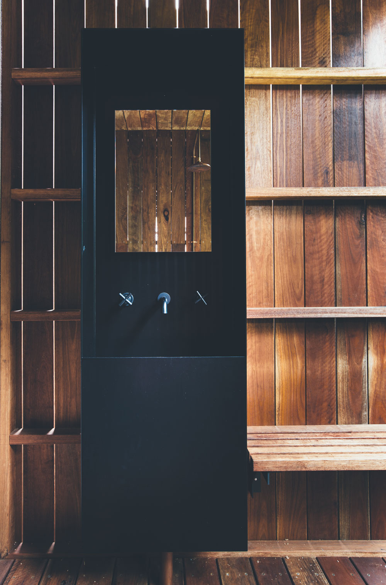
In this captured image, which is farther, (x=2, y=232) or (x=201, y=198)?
(x=2, y=232)

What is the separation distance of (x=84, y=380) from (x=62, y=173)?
41.6 inches

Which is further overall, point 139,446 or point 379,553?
point 379,553

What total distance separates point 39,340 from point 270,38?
6.17 feet

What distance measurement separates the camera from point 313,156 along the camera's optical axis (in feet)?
5.87

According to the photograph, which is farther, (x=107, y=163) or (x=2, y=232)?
(x=2, y=232)

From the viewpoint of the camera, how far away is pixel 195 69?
140 cm

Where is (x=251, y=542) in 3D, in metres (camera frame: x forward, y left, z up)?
(1.75, -0.29, -1.22)

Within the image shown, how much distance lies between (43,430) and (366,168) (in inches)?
80.8

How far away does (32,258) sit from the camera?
1.77m

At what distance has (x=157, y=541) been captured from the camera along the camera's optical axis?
1285 millimetres

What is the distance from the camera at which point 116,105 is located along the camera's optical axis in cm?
140

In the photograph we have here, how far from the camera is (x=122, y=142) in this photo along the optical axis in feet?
4.54

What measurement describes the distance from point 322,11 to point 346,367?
1780 millimetres

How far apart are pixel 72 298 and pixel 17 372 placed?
44 cm

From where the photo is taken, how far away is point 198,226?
4.52ft

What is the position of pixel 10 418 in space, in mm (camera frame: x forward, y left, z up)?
(1669, 852, -589)

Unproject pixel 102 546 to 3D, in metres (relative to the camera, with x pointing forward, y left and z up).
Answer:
(1.28, 0.32, -0.91)

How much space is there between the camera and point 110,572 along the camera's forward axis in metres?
1.57

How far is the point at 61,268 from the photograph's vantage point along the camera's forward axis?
5.83 feet

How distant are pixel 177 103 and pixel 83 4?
0.88 metres
